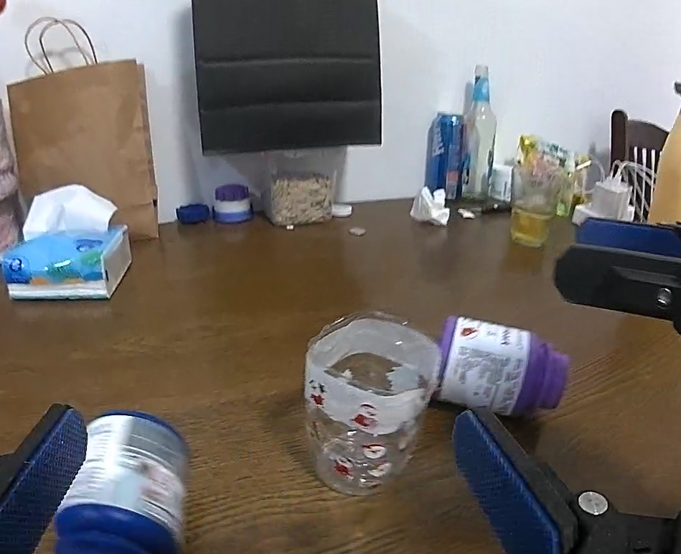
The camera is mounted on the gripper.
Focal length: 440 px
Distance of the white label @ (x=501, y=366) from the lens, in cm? around 28.3 centimeters
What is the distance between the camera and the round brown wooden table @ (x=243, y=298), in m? around 0.454 meters
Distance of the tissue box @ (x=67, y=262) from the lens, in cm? around 40.3 centimeters
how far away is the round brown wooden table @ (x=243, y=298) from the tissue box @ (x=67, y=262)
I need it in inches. around 7.7 inches
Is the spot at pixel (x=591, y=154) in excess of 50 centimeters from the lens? yes
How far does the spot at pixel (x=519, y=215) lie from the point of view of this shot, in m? around 0.640 meters
